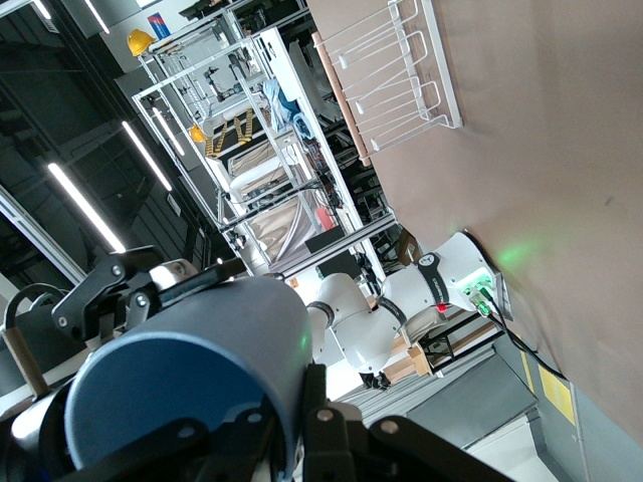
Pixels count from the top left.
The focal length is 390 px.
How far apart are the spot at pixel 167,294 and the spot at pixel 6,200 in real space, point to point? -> It's about 138.5 centimeters.
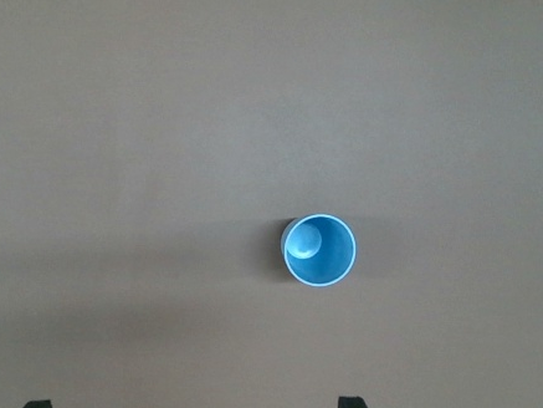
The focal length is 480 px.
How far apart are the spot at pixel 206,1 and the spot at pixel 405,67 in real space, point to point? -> It's about 26.6 centimeters.
